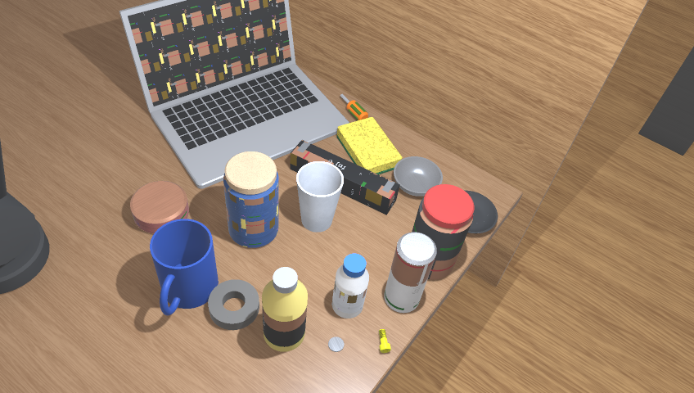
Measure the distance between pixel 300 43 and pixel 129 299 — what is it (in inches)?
35.82

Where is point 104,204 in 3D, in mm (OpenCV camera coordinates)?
(-385, 12, 955)

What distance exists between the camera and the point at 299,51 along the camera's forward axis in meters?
1.583

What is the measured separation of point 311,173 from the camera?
92.6 cm

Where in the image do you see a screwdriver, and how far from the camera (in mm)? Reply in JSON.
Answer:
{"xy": [355, 109], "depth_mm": 1117}

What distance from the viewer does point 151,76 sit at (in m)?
1.047

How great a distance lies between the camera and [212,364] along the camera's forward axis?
803 millimetres

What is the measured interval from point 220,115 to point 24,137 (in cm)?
33.1

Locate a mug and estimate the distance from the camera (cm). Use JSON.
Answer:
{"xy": [181, 252], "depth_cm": 87.5}

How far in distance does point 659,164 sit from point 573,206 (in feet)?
1.346

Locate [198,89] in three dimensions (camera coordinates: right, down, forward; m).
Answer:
(-0.274, -0.197, 1.110)

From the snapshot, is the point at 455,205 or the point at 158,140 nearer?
the point at 455,205

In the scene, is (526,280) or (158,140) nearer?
(158,140)

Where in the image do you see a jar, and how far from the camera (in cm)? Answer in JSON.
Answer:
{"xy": [444, 224], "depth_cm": 81.3}

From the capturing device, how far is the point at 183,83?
3.567 feet

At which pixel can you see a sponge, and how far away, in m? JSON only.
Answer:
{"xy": [368, 146], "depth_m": 1.052}

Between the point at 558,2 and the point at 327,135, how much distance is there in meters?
0.475

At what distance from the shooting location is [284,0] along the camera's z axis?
112.1 centimetres

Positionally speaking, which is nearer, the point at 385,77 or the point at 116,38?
the point at 116,38

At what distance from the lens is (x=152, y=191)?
3.071 ft

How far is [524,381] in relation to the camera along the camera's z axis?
1496mm
